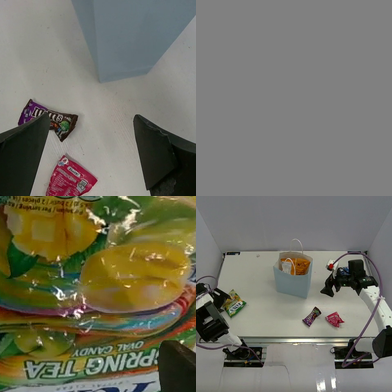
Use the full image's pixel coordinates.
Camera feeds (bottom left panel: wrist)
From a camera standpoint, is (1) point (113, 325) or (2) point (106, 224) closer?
(2) point (106, 224)

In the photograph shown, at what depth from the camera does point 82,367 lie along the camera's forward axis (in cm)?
16.8

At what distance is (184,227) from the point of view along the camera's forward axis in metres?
0.145

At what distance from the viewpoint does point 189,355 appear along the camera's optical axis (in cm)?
12.4

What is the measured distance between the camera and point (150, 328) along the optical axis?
17.0 centimetres

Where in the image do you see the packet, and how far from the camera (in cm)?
[92, 262], 13.5 cm

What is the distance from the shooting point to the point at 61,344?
0.153 m

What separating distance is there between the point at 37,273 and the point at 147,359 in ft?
0.267

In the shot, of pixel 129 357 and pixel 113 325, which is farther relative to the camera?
pixel 129 357

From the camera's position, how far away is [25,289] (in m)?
0.133

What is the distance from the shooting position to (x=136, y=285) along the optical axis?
0.492 feet

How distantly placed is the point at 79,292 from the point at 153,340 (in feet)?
0.176

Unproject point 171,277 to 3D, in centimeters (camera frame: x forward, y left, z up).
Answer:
(15.7, -2.9, 0.7)

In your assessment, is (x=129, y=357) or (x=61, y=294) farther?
(x=129, y=357)

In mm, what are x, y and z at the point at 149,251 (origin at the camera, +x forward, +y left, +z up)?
(143, -19, 16)

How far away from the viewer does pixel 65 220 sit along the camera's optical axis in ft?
0.405

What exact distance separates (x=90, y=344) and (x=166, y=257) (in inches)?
1.85
